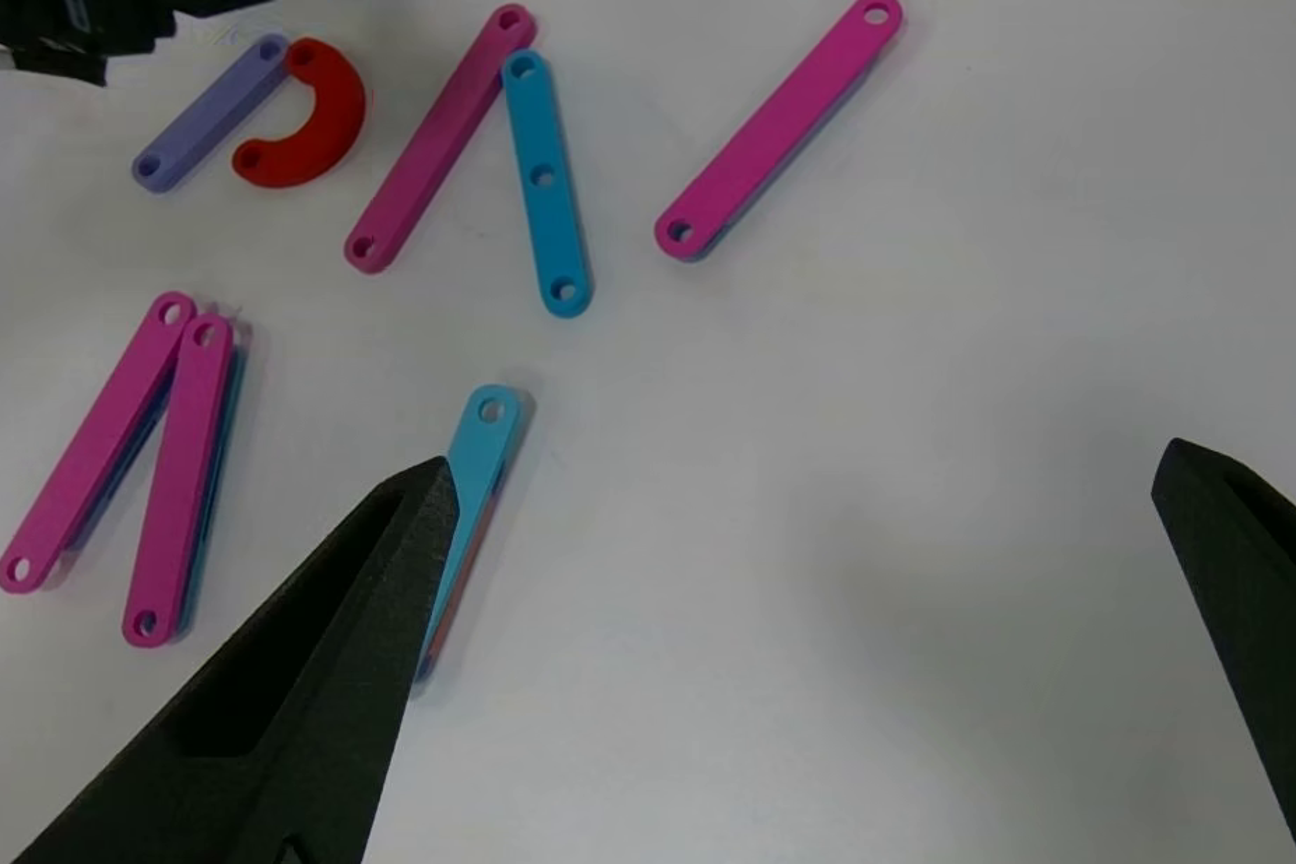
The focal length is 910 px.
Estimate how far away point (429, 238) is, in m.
0.361
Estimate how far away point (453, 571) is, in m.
0.317
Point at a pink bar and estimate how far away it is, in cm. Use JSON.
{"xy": [74, 487], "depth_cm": 34.4}
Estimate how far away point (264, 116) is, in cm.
38.6
